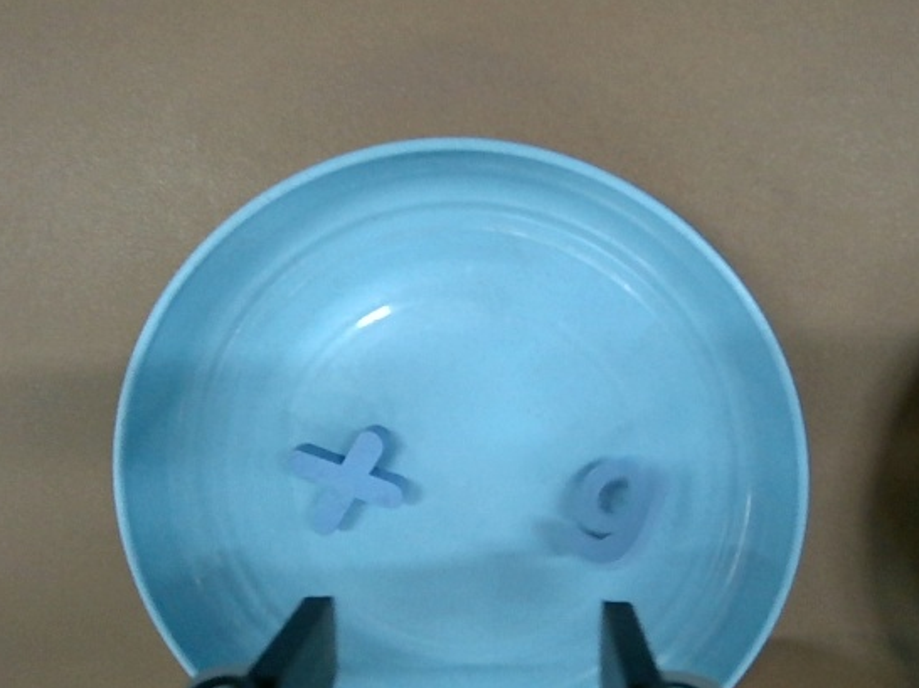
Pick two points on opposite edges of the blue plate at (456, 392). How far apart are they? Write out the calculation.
Real span ≈ 19.4 cm
Edge pixels: (174, 649), (739, 283)
Apparent span = sqrt((739 - 174)^2 + (649 - 283)^2) = 673 px
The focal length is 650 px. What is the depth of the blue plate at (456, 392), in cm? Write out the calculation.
Depth = focal length * real span / apparent span = 650 * 19.4 / 673 = 18.7 cm
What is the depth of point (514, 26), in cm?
18.6
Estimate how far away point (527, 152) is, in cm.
16.7
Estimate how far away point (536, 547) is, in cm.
20.9
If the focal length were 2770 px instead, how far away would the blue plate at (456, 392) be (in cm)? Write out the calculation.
Depth = focal length * real span / apparent span = 2770 * 19.4 / 673 = 79.8 cm
